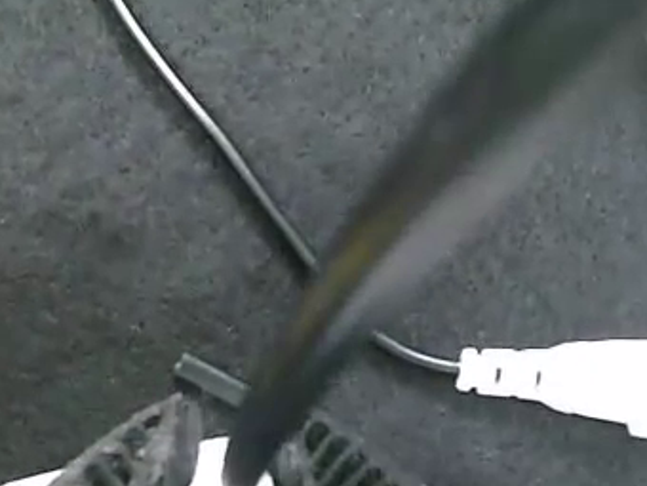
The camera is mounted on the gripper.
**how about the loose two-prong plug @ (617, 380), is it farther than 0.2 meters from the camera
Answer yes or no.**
No.

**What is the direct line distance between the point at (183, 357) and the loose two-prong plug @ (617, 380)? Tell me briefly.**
Best guess: 0.077 meters.

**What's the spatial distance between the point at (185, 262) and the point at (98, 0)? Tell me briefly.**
~0.053 meters

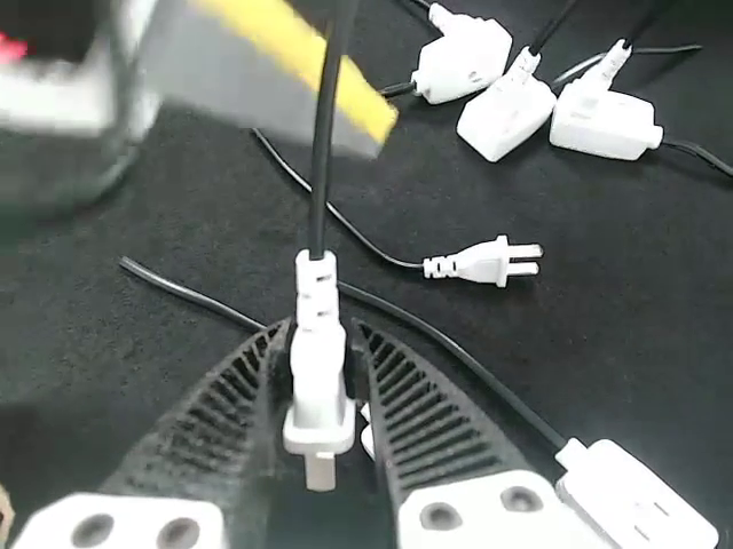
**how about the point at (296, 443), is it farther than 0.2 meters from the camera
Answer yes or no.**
No.

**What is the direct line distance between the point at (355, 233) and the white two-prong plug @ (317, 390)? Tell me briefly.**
Best guess: 0.141 meters.

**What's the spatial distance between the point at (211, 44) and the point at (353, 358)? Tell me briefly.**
~0.073 meters

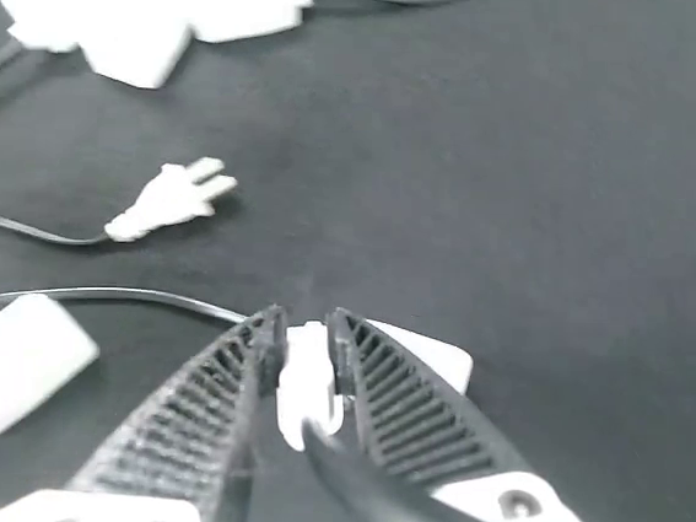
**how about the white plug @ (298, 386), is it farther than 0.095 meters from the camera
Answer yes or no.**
Yes.

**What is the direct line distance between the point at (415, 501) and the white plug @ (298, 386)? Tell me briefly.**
Best guess: 0.049 meters.

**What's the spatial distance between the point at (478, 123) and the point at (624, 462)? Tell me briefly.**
~0.154 meters

